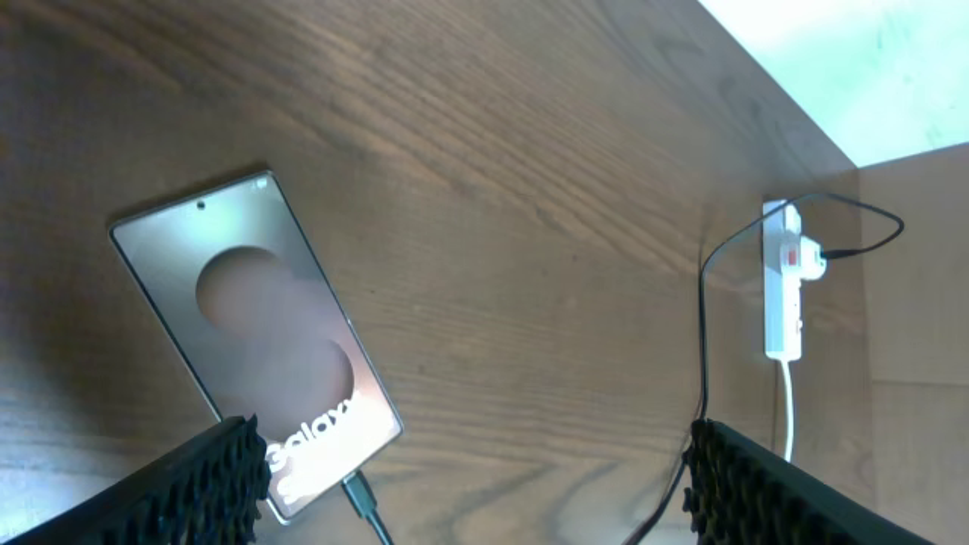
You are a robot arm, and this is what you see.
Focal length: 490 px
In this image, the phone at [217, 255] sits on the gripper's left.
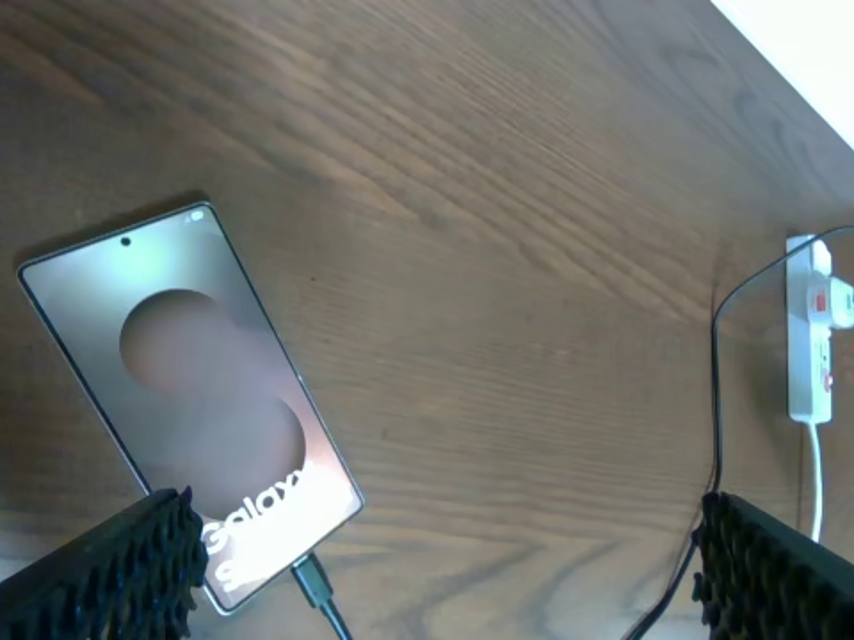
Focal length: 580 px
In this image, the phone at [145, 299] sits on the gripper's left.
